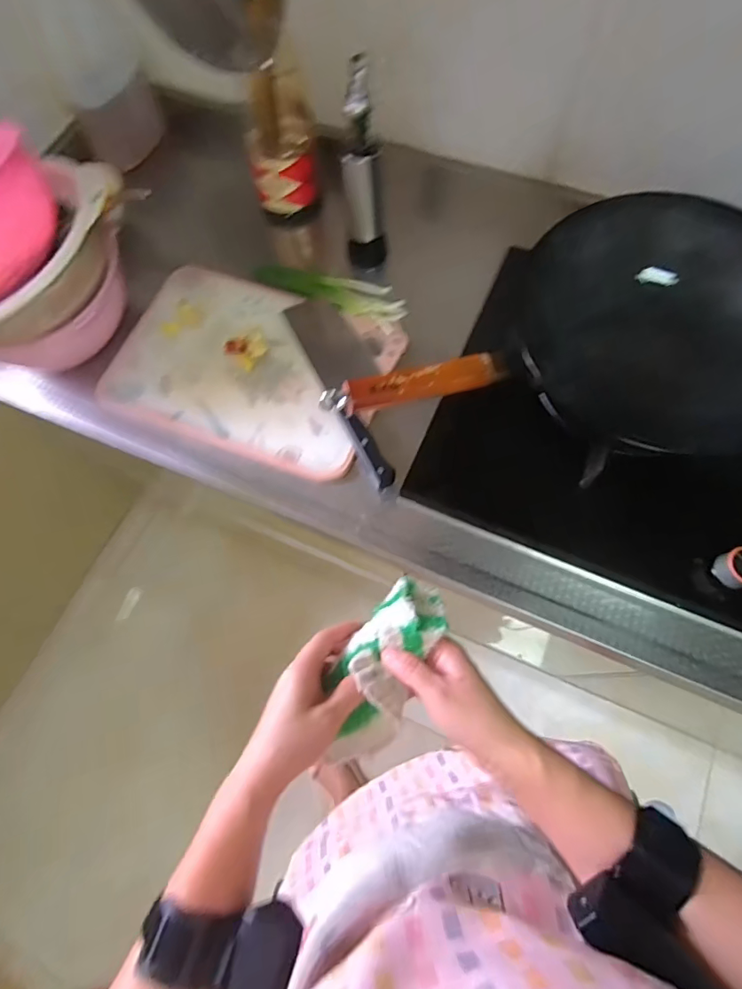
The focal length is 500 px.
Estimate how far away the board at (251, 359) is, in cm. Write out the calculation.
Opposite edges: (102, 375), (355, 459)
Physical span: about 35.5 cm
Span in pixels = sqrt((355 - 102)^2 + (459 - 375)^2) = 267 px
Distance = focal length * physical span / span in pixels = 500 * 35.5 / 267 = 66.5 cm
